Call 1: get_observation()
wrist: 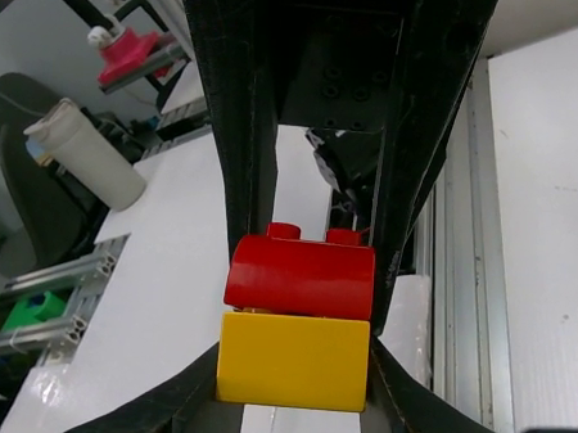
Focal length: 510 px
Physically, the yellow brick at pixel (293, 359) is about 3 centimeters in length.
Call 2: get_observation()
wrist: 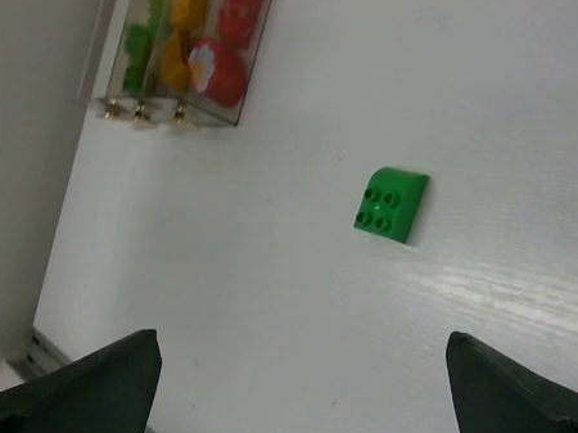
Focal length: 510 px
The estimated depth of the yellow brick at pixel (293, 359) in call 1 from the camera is 11 centimeters.
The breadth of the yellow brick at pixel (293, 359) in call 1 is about 2 centimeters.
